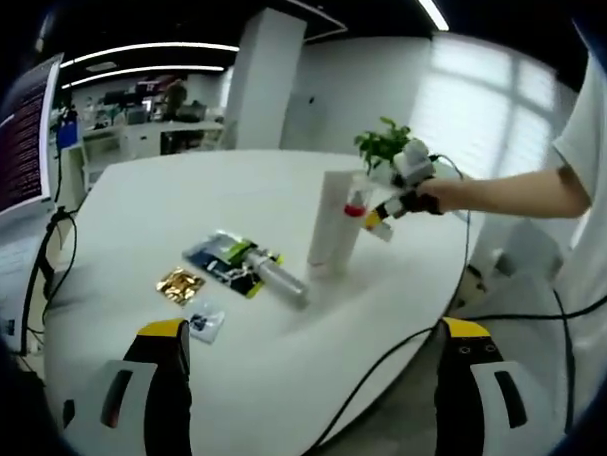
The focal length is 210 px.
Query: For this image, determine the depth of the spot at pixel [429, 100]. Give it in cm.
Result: I'd estimate 189 cm.
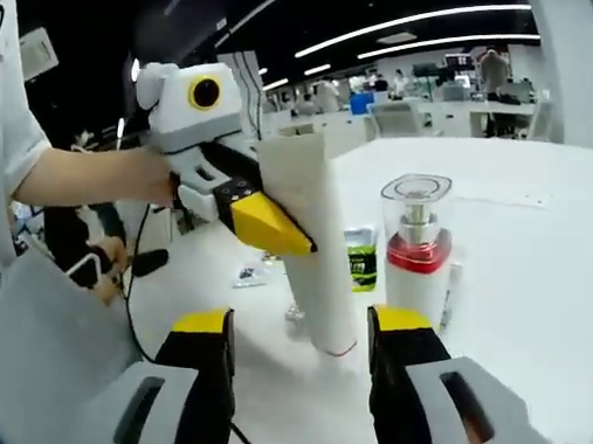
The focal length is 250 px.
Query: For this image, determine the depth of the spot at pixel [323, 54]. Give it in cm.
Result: I'd estimate 490 cm.
